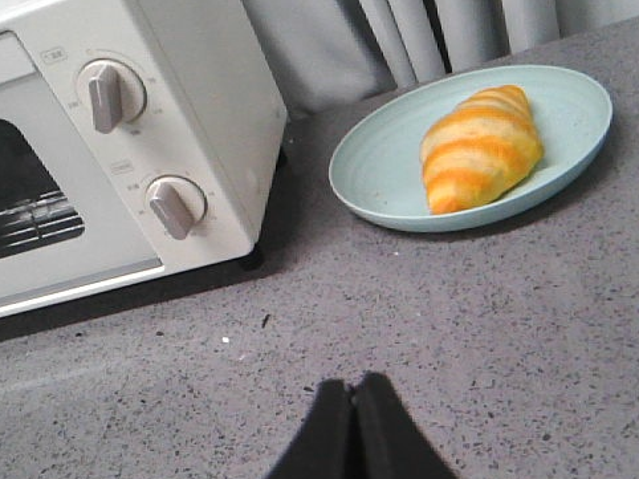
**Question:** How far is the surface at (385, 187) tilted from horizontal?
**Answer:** 6°

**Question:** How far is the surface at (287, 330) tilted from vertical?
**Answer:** 90°

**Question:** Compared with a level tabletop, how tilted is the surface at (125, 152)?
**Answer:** 89°

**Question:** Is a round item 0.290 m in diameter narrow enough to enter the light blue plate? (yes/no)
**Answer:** No

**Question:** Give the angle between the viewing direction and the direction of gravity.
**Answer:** 57°

